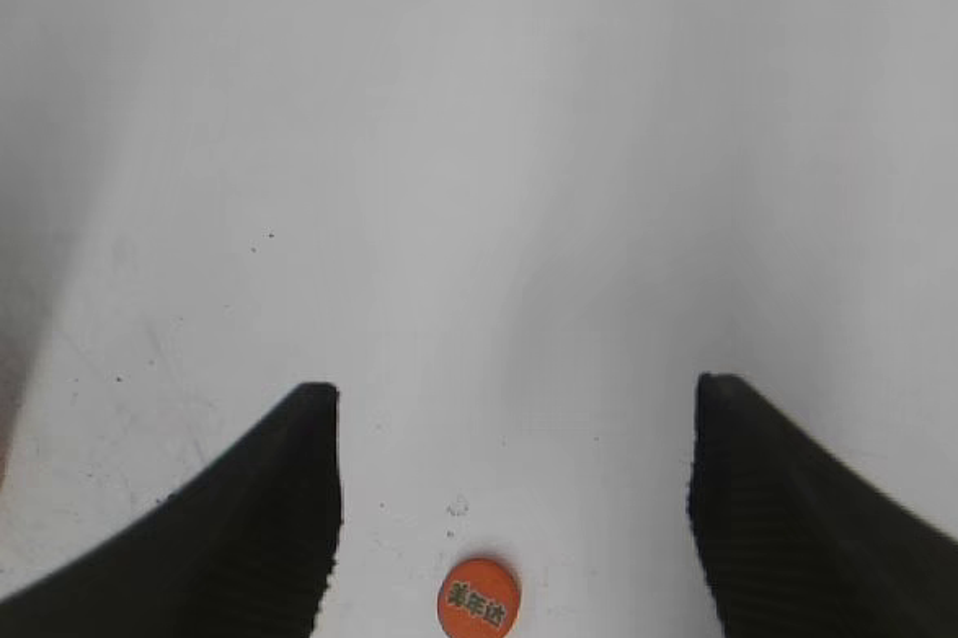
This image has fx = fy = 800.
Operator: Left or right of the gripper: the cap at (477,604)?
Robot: Relative to my fingers, the cap at (477,604) is on my left.
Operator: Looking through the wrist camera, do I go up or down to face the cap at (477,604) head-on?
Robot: From the wrist cam's viewpoint, getting the tool on the cap at (477,604) means going down.
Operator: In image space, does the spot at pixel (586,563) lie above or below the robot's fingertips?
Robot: In the 2D image, the spot at pixel (586,563) is below the robot's fingertips.
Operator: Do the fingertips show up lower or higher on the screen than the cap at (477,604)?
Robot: In the 2D image, the fingertips appear higher than the cap at (477,604).
